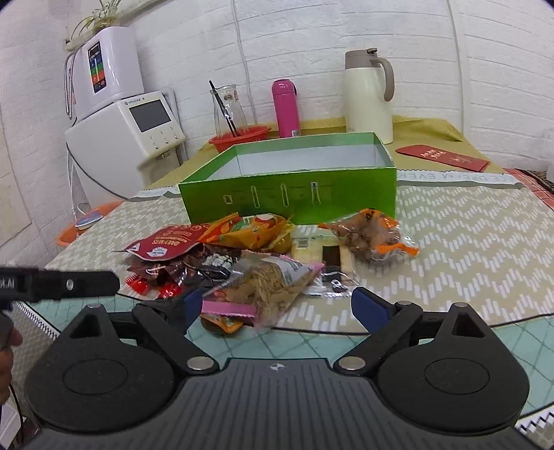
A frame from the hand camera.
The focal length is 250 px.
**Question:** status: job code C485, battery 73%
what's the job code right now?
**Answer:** it's C485

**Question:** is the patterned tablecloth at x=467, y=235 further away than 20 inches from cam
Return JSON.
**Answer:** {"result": false}

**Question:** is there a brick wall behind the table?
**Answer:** yes, there's a white-painted brick wall at the back.

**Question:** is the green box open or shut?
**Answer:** open at the top

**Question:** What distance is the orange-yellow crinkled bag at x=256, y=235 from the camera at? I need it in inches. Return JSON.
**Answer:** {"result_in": 10.7}

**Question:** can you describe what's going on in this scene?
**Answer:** a black gripper is reaching over a table with a patterned cloth, towards a pile of shiny, crinkled packets. behind the pile is a green box with a pale inside, and further back there's a tall white jug, a pink bottle and a clear pitcher. a white machine stands on the left in front of a white brick wall.

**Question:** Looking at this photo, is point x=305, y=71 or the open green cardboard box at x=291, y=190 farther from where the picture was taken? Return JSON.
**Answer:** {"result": "point x=305, y=71"}

